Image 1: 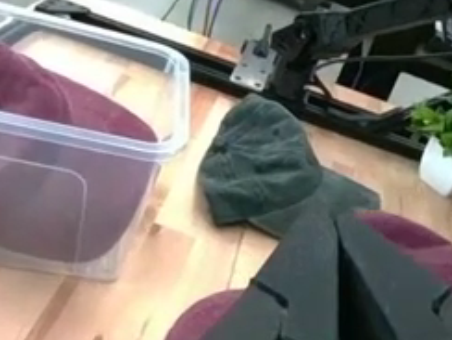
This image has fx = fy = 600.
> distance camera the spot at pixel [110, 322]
approx. 46.9 centimeters
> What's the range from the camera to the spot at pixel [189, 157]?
approx. 68.7 centimeters
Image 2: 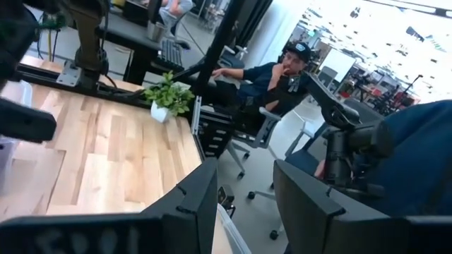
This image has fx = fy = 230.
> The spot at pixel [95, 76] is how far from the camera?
approx. 71.8 centimeters
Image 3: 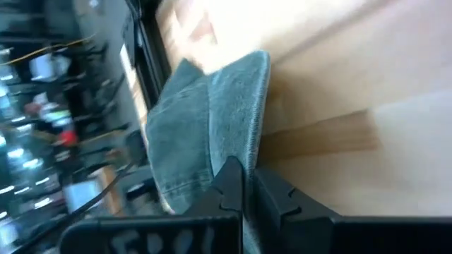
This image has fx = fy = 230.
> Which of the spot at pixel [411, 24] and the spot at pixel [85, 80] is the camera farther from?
the spot at pixel [85, 80]
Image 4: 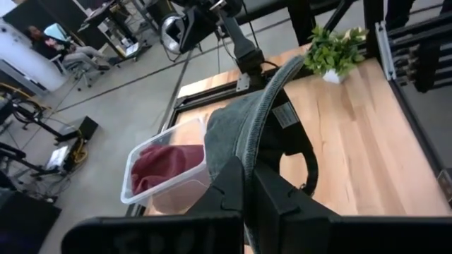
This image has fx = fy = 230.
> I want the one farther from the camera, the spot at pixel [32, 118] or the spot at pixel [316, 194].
the spot at pixel [32, 118]
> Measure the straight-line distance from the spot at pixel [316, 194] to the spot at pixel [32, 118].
approx. 355.1 centimeters
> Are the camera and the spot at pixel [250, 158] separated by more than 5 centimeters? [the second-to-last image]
yes
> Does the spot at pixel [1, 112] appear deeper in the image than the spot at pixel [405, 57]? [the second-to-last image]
yes
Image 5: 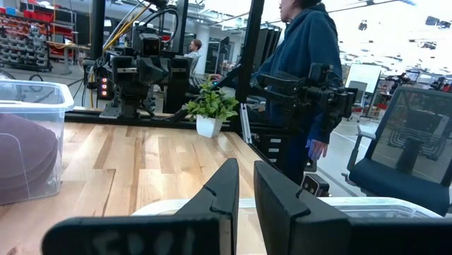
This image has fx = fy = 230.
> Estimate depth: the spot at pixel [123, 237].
approx. 3.6 centimeters
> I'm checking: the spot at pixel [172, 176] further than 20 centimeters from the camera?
yes
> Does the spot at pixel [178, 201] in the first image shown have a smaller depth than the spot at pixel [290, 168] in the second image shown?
no
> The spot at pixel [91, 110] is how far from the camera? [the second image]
approx. 65.4 centimeters
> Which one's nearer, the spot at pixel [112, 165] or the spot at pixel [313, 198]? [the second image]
the spot at pixel [313, 198]
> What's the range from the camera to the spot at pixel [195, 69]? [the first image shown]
approx. 85.4 centimeters
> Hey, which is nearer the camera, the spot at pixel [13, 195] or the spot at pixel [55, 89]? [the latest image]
the spot at pixel [13, 195]
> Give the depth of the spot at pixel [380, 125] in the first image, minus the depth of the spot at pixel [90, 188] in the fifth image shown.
49.2 centimeters
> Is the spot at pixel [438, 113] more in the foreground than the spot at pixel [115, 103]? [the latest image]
no
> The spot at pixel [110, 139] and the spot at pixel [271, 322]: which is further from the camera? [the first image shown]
the spot at pixel [110, 139]
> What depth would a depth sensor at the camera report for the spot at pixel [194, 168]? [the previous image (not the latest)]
approx. 51.4 centimeters
